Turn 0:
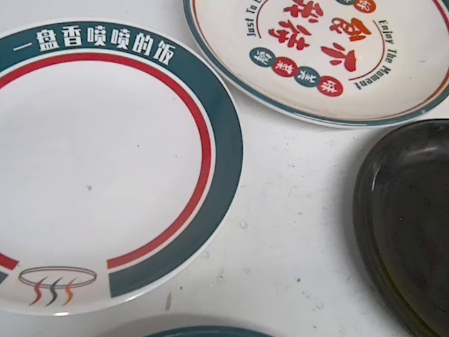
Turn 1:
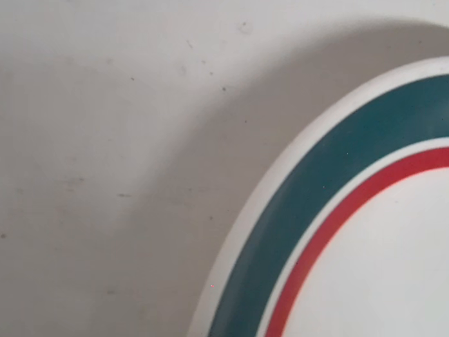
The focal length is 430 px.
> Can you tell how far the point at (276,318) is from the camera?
9.9 cm
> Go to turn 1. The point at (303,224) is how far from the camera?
10.2 cm
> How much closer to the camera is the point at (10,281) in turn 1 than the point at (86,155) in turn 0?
15.6 cm
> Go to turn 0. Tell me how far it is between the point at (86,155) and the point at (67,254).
5.7 cm
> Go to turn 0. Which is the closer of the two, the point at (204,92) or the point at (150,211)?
the point at (150,211)
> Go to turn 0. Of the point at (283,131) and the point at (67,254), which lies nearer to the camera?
the point at (67,254)
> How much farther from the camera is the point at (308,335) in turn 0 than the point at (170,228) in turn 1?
11.0 cm
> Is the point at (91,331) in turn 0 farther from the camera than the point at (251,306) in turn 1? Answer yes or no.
yes
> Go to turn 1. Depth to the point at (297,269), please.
10.2 cm
